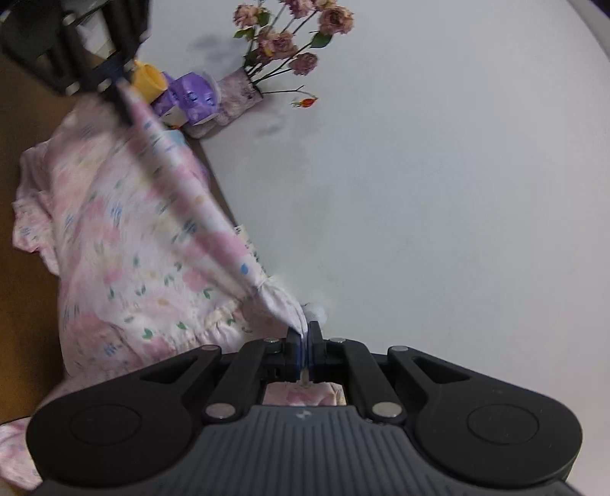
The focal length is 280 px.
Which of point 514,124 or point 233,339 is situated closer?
point 233,339

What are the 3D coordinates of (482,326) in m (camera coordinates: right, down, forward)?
(0.547, 0.211, 0.742)

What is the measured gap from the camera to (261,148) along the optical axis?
31.35 inches

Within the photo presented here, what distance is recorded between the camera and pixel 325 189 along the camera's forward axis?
2.564ft

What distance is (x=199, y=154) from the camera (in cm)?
77.1

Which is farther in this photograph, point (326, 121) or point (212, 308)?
point (326, 121)

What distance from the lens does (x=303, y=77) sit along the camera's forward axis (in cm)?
74.0

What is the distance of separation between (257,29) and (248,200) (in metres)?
0.52

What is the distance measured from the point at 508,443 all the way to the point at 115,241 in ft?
0.59

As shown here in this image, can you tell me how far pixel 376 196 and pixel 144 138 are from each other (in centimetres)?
68.6

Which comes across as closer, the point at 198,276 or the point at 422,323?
the point at 198,276

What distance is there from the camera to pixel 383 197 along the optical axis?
755 mm

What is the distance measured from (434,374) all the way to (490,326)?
87.6cm

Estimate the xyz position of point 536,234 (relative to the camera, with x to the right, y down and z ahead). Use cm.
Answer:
(71.7, -7.3, 66.7)

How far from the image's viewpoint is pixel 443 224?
732mm

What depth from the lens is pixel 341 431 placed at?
0.05 metres

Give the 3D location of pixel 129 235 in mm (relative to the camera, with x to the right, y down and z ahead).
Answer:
(-95, -12, 132)

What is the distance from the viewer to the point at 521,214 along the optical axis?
67.2cm

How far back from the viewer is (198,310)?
12.4 centimetres

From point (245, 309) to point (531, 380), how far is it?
112.1cm

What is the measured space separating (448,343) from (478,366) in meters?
0.15
